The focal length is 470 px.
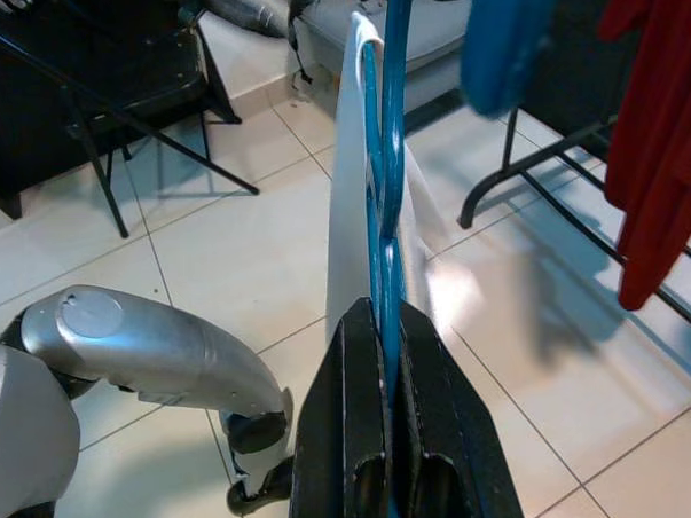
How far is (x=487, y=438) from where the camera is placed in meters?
0.07

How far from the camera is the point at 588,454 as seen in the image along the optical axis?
2.607ft

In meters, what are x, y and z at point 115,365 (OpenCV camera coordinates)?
(-0.197, 0.090, 0.399)

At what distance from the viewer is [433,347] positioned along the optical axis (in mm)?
83

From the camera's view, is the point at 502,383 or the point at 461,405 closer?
the point at 461,405

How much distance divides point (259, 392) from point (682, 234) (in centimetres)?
62.1

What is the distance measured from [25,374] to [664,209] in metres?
0.76

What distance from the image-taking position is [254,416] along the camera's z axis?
0.59 metres

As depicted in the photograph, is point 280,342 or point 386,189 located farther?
point 280,342

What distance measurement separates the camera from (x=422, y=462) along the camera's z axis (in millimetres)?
67

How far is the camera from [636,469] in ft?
2.53

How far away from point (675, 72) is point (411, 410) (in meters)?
0.69

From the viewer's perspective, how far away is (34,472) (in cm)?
29.9

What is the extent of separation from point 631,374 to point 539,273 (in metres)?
0.26

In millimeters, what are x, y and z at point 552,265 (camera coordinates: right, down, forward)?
(446, 13, 1006)

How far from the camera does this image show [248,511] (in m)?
0.83

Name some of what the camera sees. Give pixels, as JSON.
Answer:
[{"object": "blue hanger", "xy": [384, 197]}]
